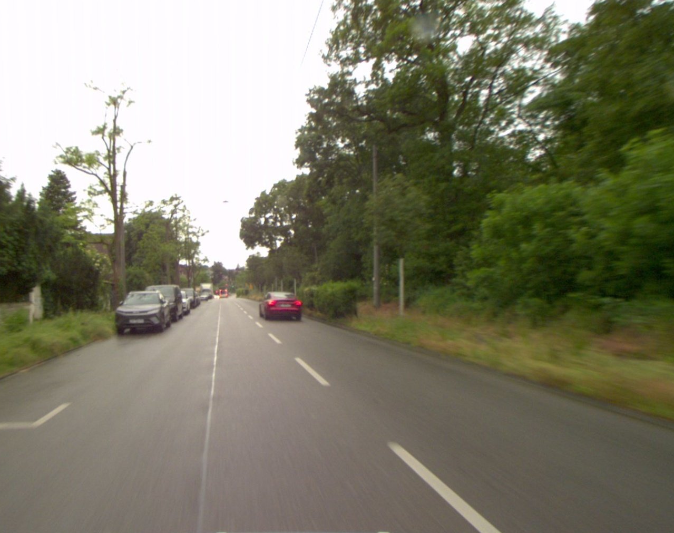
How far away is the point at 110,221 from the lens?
26.0 meters

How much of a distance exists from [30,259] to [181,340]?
7.40 meters

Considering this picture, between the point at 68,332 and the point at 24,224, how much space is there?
17.9 feet

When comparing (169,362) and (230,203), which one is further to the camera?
(230,203)

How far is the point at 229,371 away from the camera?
31.0ft

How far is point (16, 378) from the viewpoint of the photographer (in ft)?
27.6

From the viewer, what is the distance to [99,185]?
24.0 metres

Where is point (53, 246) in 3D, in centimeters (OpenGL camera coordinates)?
(-1271, 97, -1945)

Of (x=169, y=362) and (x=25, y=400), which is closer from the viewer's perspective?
(x=25, y=400)

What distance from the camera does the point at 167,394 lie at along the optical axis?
288 inches

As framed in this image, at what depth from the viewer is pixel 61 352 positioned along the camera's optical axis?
11155mm

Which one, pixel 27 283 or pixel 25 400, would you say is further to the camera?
pixel 27 283

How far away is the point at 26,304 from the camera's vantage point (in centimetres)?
1794

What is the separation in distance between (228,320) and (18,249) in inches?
435

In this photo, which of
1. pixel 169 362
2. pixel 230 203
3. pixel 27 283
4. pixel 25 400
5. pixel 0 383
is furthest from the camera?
pixel 230 203

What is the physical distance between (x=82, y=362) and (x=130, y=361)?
1.18 metres

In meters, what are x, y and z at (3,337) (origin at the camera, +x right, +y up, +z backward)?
(-7.18, -1.51, -9.00)

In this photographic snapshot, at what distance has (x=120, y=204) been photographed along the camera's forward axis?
2468 centimetres

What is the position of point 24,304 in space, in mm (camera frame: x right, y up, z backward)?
(-12966, -1511, -17645)

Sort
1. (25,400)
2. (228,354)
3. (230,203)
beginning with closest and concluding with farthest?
(25,400) → (228,354) → (230,203)

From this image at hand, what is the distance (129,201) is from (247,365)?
58.5 feet

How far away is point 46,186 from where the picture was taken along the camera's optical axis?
53.5 metres

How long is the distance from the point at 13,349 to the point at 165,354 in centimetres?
372
